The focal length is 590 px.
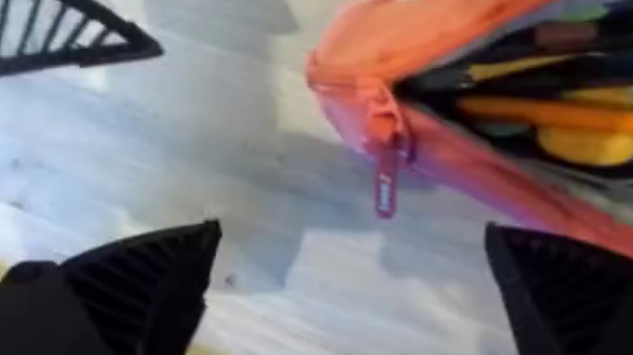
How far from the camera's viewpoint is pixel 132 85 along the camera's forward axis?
0.33 metres

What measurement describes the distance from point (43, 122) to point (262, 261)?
0.15 metres

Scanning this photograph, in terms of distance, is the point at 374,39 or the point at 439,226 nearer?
the point at 374,39

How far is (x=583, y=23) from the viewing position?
0.21 metres

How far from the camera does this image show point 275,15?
29.9 cm

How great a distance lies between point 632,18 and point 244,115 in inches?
7.44

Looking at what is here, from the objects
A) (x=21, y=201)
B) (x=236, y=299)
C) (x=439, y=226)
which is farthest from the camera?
(x=21, y=201)

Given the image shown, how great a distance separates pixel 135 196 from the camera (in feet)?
1.16

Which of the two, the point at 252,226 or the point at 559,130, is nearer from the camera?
the point at 559,130

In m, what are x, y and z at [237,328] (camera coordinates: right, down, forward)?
(-0.047, 0.091, 0.358)

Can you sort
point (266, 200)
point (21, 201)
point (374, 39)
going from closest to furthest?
1. point (374, 39)
2. point (266, 200)
3. point (21, 201)

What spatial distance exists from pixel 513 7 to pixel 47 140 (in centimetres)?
28.3

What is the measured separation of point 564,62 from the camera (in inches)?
9.11

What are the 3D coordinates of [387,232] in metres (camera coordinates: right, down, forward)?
(0.038, 0.029, 0.314)

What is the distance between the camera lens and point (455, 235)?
304 mm

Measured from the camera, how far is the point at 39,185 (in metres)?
0.37

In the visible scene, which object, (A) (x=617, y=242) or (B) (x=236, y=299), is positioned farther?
(B) (x=236, y=299)

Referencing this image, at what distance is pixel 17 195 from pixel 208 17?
17.4 cm

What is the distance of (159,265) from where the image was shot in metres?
0.16

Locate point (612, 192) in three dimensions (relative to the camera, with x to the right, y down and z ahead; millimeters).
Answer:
(118, 6, 230)

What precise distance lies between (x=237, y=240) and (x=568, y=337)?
0.24m

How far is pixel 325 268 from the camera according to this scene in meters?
0.33

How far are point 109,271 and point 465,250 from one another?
0.652ft
